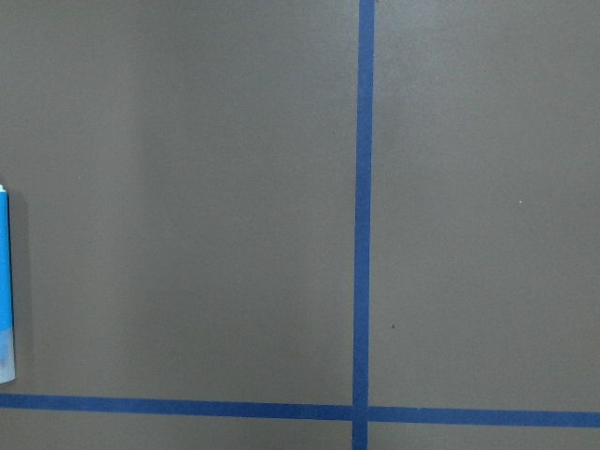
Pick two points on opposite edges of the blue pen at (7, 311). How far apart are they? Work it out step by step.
Physical span: about 12.4 cm
Edge pixels: (7, 199), (7, 381)
Span in pixels = 381 - 199 = 182 px
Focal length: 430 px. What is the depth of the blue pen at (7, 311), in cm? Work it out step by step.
Depth = focal length * physical span / span in pixels = 430 * 12.4 / 182 = 29.3 cm
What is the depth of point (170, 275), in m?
0.293
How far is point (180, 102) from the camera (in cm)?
29.4
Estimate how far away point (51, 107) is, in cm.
30.0
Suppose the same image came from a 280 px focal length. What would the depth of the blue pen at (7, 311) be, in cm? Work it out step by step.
Depth = focal length * physical span / span in pixels = 280 * 12.4 / 182 = 19.1 cm
